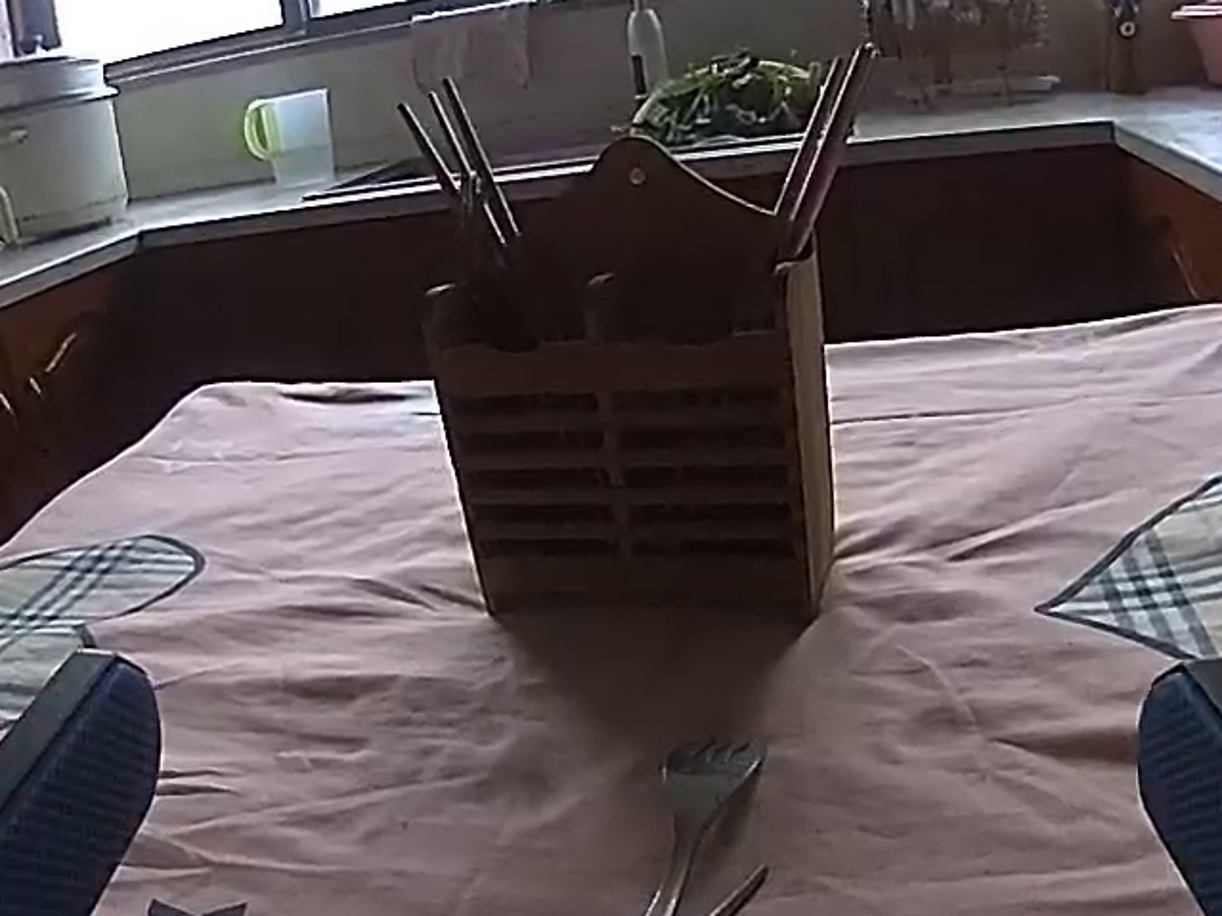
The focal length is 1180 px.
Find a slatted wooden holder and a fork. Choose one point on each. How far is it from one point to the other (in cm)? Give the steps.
Slatted wooden holder: pixel (632, 383), depth ≈ 43.9 cm
Fork: pixel (706, 781), depth ≈ 33.4 cm
Offset in the image plane ≈ 11.7 cm
Depth offset = 43.9 − 33.4 = 10.5 cm
Distance = √(offset in the image plane² + depth offset²) = √(11.7² + 10.5²) = 15.7 cm
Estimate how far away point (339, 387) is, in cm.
83.3
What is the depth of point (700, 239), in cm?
48.0
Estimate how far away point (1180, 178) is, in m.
1.116
